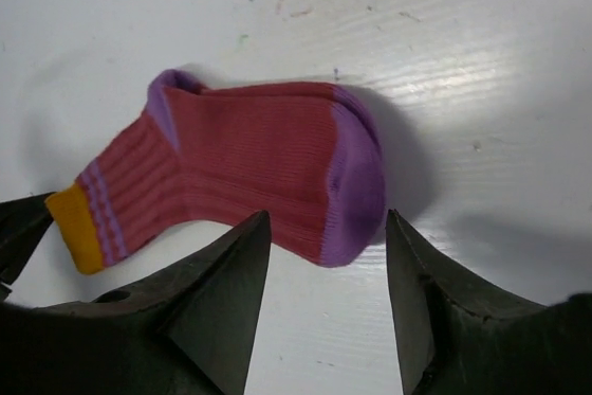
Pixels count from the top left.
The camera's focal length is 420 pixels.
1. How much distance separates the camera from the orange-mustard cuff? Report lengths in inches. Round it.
13
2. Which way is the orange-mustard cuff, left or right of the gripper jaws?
left
